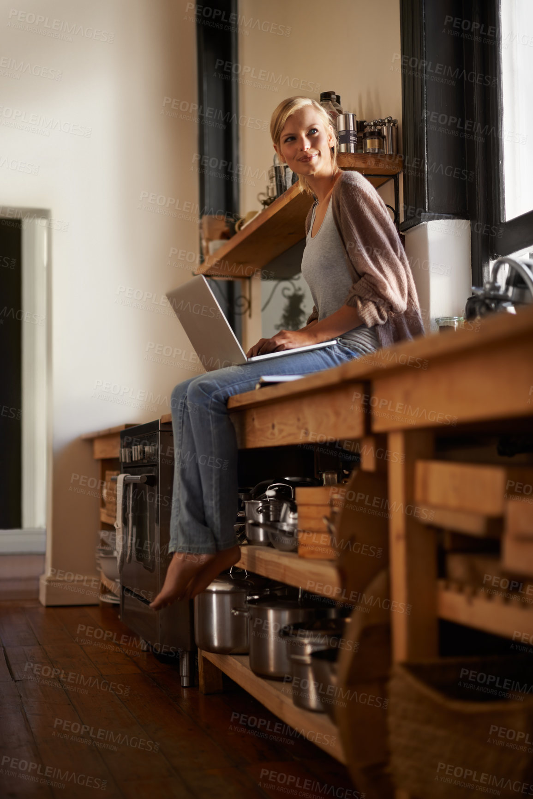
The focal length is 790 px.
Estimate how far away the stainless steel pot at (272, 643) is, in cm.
170.6
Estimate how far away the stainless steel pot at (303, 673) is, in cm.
147.9
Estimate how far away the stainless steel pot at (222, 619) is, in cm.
201.0
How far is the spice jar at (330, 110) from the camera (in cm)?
246.9
